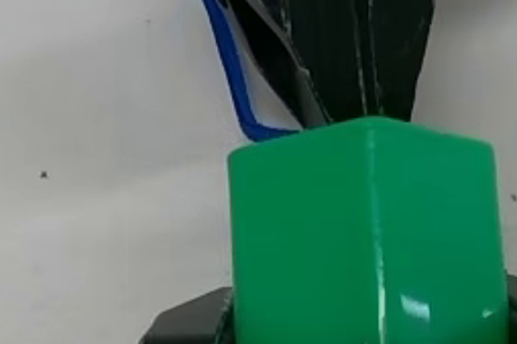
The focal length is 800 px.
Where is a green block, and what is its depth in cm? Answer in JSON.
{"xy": [365, 220], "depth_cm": 7.6}
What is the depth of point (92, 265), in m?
0.102
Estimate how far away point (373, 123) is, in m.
0.079
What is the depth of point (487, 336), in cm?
7.9
